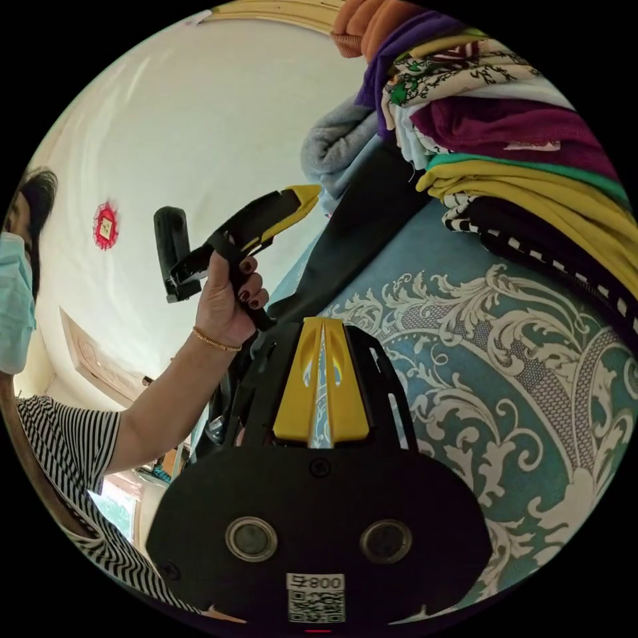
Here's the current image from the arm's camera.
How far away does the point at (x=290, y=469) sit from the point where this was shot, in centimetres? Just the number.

4.3

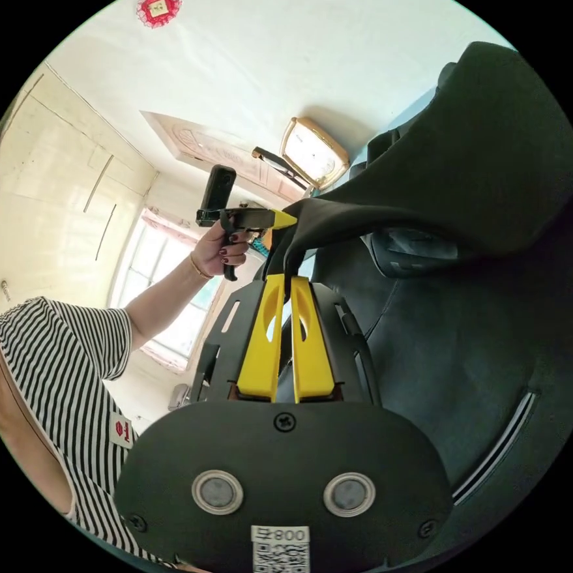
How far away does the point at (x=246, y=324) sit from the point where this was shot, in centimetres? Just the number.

8.2

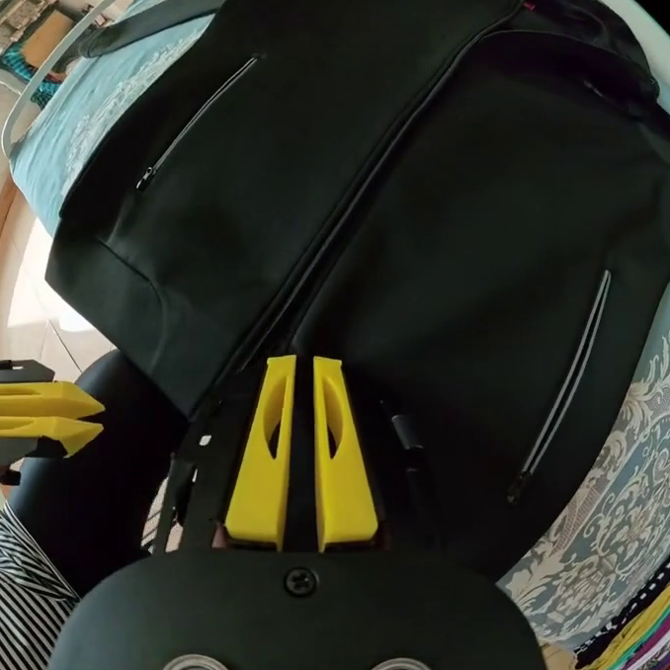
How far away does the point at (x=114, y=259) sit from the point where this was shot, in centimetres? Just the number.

18.9

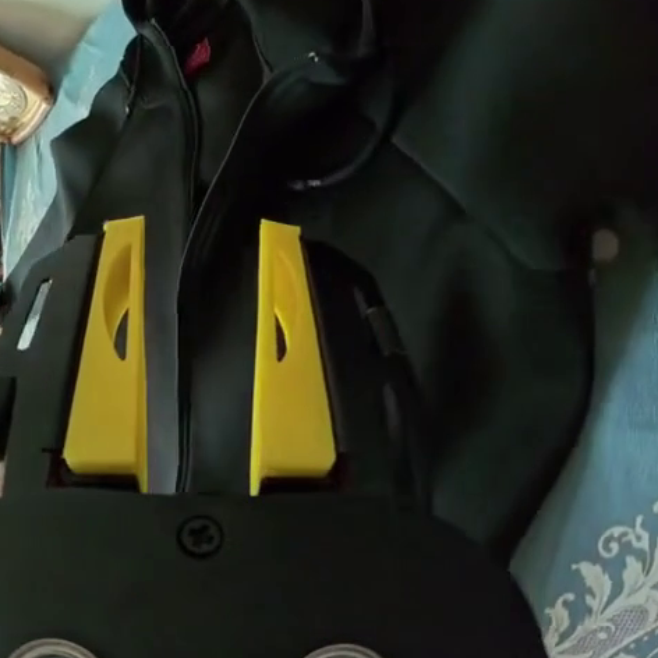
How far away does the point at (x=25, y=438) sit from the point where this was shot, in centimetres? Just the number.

5.4

